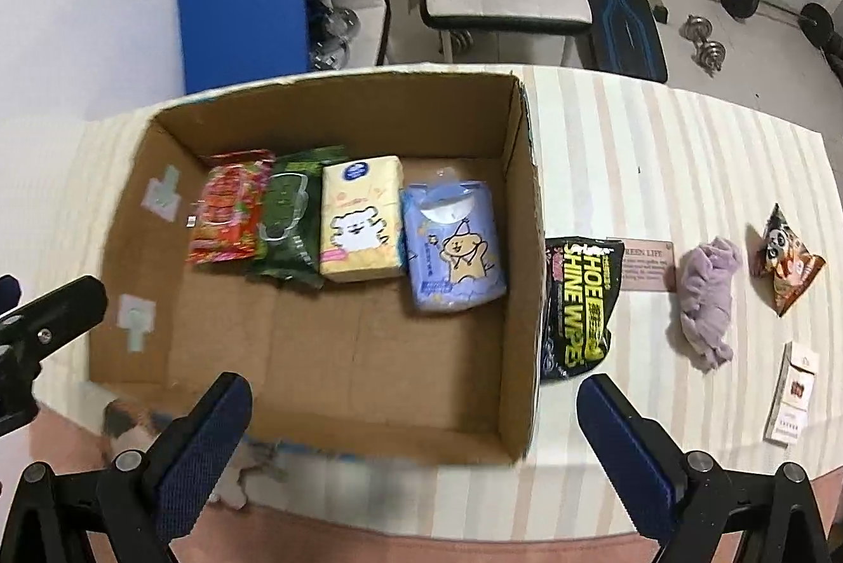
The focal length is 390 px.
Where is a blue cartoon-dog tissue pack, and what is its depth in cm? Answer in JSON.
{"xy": [453, 241], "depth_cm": 29.7}
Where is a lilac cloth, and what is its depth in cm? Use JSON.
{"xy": [707, 266], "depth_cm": 26.0}
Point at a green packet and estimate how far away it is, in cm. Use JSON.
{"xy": [290, 207], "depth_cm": 30.2}
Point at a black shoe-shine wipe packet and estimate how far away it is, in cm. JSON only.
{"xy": [583, 266], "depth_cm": 29.1}
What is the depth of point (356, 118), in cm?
30.3
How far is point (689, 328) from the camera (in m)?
0.267
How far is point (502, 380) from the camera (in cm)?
28.3
